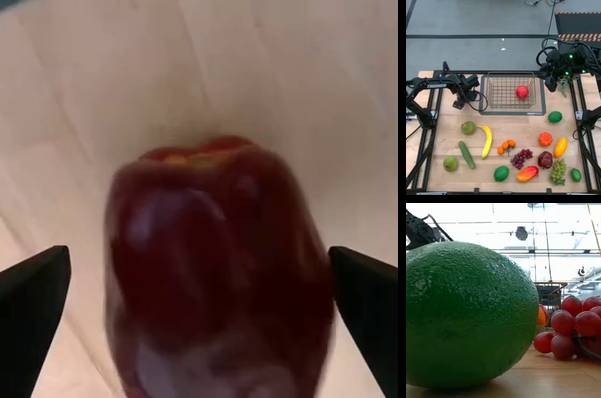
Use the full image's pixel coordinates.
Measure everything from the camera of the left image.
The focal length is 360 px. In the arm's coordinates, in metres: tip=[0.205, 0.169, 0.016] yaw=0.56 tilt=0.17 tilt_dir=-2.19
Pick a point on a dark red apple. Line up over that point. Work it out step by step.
Dark red apple: at (218, 271)
Spot straight below the gripper: (204, 264)
Gap right in the picture ≈ 0.005 m
Gap up in the picture ≈ 0.011 m
Picture right, in the arm's axes = (cos(yaw), sin(yaw)) = (cos(0.56), sin(0.56)) = (0.847, 0.531)
Picture up, in the arm's axes = (-sin(yaw), cos(yaw)) = (-0.531, 0.847)
Move = gap right * picture right + gap up * picture up = 0.005 * (0.847, 0.531) + 0.011 * (-0.531, 0.847) = (-0.002, 0.012) m
New position = tip + move = (0.205, 0.169) + (-0.002, 0.012) = (0.203, 0.181) m
Distance to move = sqrt((-0.002)^2 + 0.012^2) = 0.012 m
Lined up before moving (within 0.02 m)? 0.012 < 0.02, so yes
